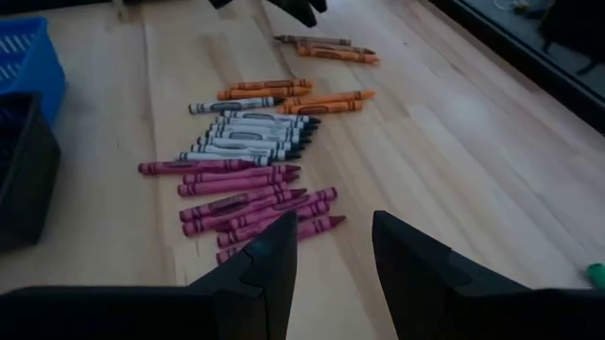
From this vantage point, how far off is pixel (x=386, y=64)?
Around 34.3 cm
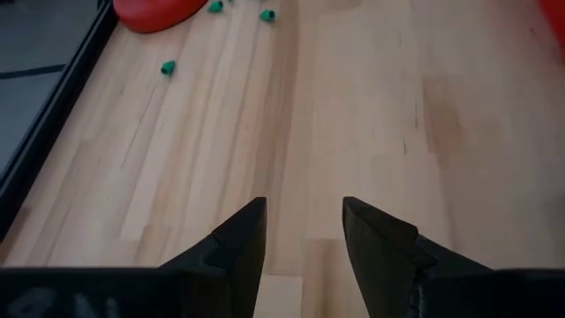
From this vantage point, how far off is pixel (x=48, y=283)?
Around 3.4 cm
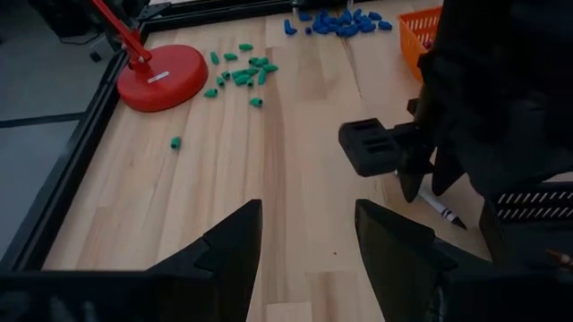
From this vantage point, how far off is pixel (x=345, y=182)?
Around 33.7 cm
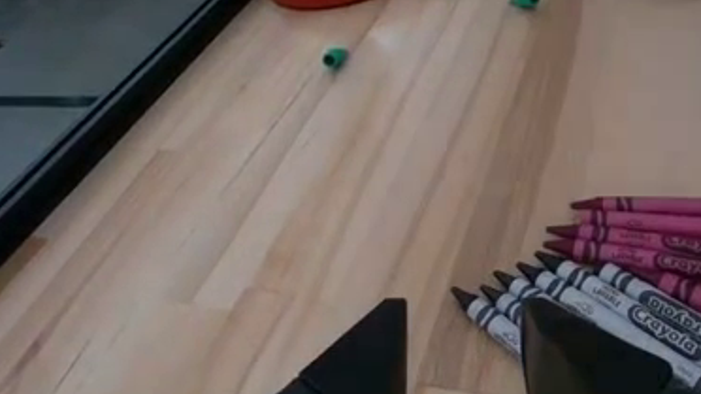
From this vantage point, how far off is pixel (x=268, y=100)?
Around 39.4 cm
